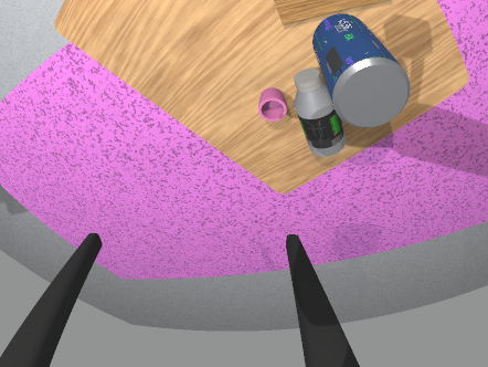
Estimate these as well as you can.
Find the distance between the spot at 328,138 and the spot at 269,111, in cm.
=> 8.0 cm
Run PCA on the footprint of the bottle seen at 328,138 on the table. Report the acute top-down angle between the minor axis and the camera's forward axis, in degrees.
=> 67°
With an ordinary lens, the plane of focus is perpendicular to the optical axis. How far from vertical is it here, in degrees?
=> 40°
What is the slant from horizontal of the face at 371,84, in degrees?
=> 0°
